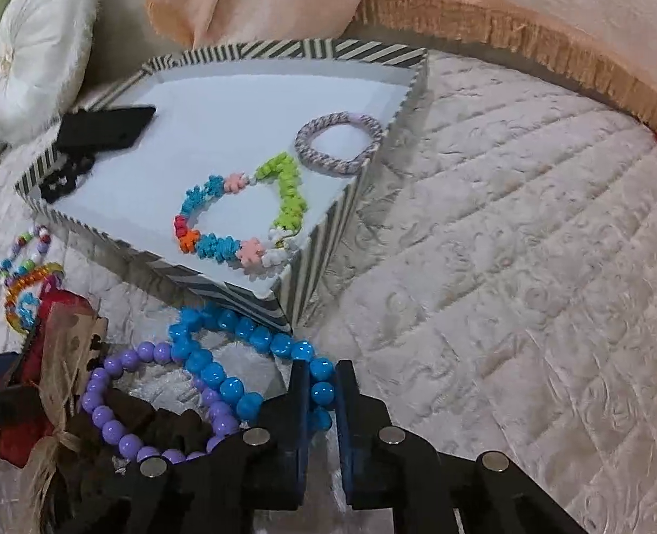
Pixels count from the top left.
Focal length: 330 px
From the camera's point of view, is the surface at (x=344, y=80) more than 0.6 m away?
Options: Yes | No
No
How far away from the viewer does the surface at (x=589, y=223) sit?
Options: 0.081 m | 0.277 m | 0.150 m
0.150 m
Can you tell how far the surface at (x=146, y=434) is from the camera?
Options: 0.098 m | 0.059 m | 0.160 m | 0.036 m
0.098 m
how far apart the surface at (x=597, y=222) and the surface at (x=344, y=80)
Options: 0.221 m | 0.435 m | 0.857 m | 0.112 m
0.221 m
